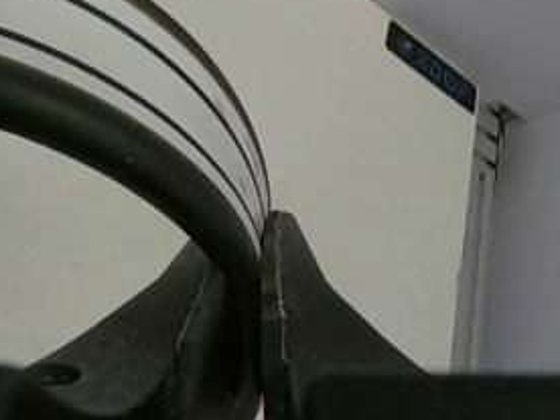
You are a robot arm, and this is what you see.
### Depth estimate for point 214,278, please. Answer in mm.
The estimated depth of point 214,278 from the camera is 108 millimeters.

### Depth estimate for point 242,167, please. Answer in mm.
The estimated depth of point 242,167 from the camera is 121 millimeters.

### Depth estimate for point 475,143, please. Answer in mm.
The estimated depth of point 475,143 from the camera is 707 millimeters.

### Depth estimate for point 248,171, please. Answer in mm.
The estimated depth of point 248,171 from the camera is 123 millimeters.

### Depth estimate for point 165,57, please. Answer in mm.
The estimated depth of point 165,57 from the camera is 108 millimeters.

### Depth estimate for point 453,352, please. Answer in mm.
The estimated depth of point 453,352 from the camera is 595 millimeters.

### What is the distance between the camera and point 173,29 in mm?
In camera coordinates, point 173,29 has a depth of 114 millimeters.

